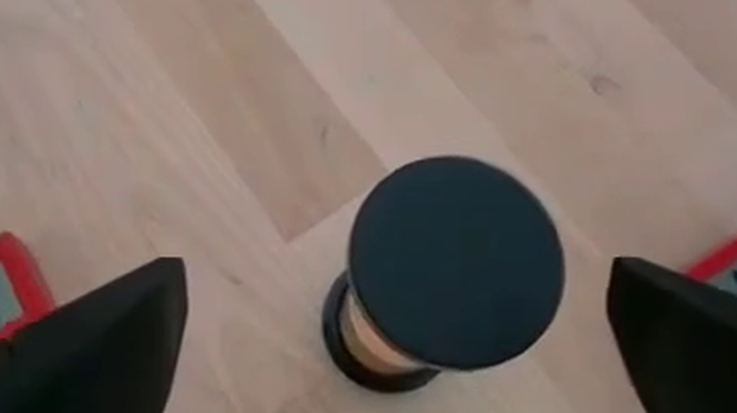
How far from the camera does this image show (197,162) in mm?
243

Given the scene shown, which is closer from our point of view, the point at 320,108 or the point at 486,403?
the point at 486,403

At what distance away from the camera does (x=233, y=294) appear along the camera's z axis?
228mm

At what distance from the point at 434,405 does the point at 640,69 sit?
168mm

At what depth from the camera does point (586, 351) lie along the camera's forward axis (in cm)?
23.8

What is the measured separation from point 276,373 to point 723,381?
0.527 feet

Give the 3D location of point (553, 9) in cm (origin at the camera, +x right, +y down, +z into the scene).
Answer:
(8.1, -8.7, 29.0)

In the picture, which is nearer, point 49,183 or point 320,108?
point 49,183

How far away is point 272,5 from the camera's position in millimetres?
272

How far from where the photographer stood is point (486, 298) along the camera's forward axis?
0.133 meters

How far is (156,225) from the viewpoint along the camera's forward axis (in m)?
0.233

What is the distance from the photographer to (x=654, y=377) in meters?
0.097

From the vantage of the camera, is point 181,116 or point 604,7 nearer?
point 181,116

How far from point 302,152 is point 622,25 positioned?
6.10 inches

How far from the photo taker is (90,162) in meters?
0.237

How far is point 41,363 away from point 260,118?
0.631 feet

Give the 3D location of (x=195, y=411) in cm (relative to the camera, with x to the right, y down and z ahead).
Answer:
(-5.6, 6.6, 21.4)

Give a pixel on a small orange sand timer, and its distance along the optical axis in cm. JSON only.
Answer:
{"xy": [454, 274], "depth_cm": 13.4}
